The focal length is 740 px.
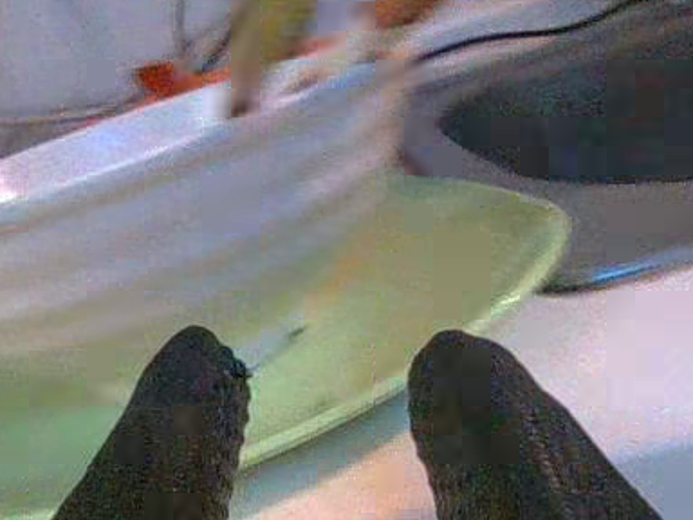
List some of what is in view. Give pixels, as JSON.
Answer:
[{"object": "green plate", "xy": [441, 266]}]

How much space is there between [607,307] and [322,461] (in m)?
0.083

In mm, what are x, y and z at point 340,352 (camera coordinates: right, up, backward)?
(-2, -22, -172)

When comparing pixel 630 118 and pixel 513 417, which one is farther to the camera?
pixel 630 118

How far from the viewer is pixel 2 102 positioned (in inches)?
23.77

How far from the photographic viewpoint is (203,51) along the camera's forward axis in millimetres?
599

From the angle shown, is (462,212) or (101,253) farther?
(462,212)

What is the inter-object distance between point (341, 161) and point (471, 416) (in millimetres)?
88

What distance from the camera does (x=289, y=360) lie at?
0.176 meters

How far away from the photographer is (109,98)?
60.9cm

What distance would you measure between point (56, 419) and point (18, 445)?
1.0cm

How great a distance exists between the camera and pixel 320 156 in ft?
0.497

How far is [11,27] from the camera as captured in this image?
0.587m

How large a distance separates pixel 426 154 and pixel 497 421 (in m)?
0.328

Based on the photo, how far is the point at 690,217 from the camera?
0.730 ft

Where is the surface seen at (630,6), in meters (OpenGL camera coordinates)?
(0.224, 0.200, -0.624)

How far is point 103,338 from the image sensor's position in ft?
0.480

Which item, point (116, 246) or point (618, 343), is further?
point (618, 343)
